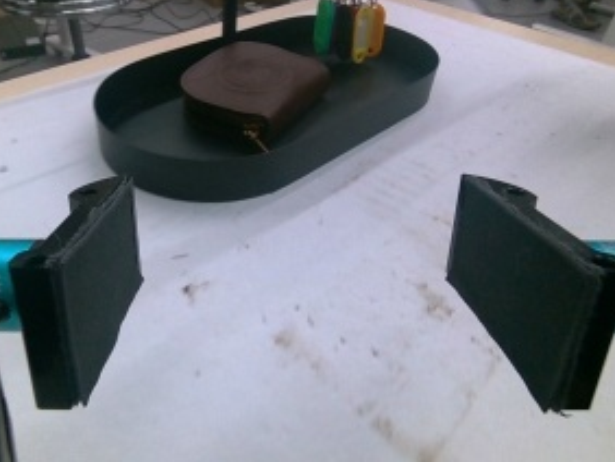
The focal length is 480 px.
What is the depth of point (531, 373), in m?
0.081
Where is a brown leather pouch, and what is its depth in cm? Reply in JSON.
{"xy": [254, 86], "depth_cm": 33.3}
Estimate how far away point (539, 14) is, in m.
2.714
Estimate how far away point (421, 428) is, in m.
0.177
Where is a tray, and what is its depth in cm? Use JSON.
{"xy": [184, 164], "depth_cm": 26.0}
